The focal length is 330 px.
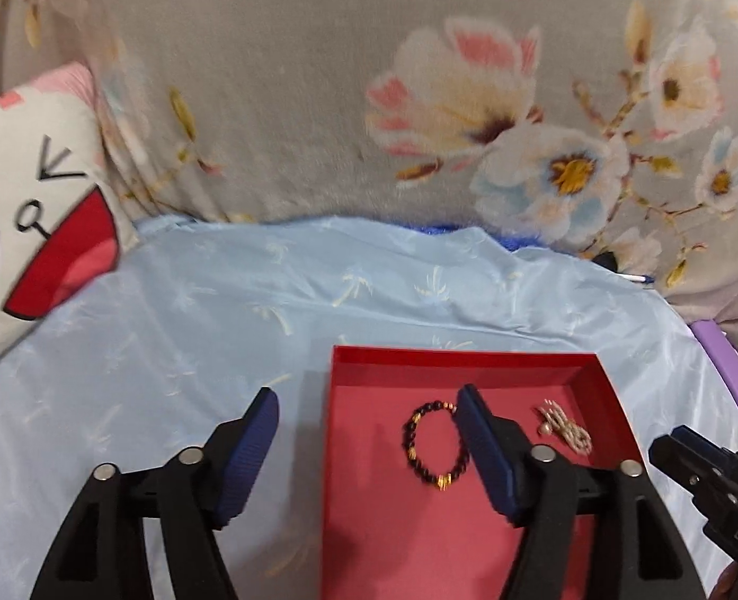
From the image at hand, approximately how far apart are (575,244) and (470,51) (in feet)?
1.078

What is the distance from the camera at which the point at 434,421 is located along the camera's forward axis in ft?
0.798

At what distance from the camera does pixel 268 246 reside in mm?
369

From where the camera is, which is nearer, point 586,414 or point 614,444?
point 614,444

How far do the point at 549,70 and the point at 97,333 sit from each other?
0.542 metres

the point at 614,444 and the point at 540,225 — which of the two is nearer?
the point at 614,444

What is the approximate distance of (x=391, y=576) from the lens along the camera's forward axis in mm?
149

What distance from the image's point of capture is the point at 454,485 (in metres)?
0.203

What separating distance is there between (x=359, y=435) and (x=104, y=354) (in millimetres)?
253

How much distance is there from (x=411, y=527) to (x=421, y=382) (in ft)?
0.385

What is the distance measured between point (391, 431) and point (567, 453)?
0.161m

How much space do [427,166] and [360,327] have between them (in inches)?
8.04

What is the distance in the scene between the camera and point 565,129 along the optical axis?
0.950ft

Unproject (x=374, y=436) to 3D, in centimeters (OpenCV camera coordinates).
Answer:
(0.4, 10.2, 22.8)

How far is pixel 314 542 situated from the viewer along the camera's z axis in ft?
0.536

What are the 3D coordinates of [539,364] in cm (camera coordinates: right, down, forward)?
(15.1, 5.6, 25.6)

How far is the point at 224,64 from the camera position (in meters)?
0.255

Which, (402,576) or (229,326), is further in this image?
(229,326)

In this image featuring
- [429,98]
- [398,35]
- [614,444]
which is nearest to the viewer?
[614,444]

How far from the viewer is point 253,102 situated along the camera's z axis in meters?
0.294

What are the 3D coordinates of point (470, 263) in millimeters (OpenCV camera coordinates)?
(118, -42, 365)

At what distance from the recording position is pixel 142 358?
24.0cm

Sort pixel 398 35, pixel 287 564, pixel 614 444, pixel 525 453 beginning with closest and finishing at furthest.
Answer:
pixel 525 453, pixel 287 564, pixel 614 444, pixel 398 35
